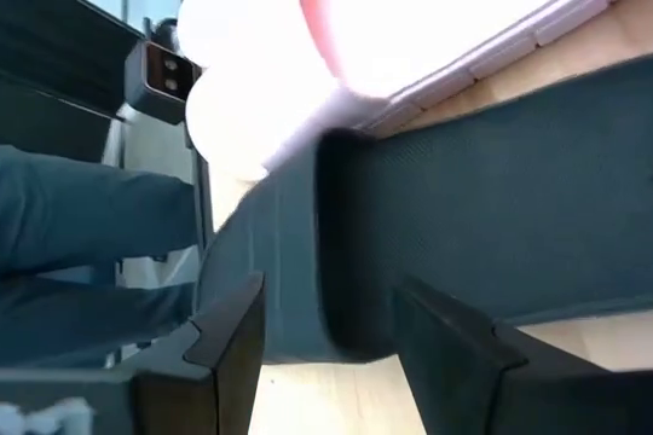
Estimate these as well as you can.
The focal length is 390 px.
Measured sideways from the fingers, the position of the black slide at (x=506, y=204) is 6.9cm to the right.
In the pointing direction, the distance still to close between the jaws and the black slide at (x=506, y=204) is 3.9cm.
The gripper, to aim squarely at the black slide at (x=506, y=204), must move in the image up.
